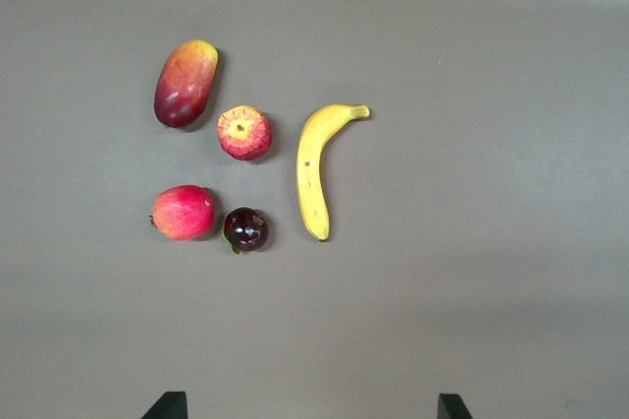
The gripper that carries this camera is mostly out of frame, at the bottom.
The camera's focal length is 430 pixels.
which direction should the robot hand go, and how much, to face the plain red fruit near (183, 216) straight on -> 19.3 cm left, then 7.7 cm up.
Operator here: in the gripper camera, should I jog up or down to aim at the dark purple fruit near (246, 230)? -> Up.
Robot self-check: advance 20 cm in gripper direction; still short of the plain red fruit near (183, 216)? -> Yes.
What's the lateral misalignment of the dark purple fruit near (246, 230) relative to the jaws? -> 11.3 cm left.
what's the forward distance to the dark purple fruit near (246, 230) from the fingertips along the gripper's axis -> 40.6 cm.
